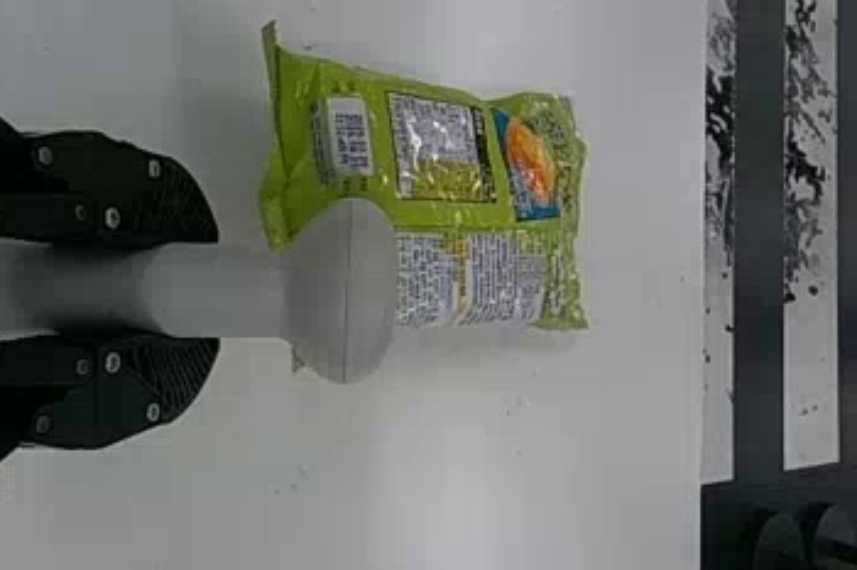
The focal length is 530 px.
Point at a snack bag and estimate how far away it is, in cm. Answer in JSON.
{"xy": [466, 162], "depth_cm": 29.4}
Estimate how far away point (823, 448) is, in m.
2.029
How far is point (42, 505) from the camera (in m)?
0.244
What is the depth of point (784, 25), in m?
2.004
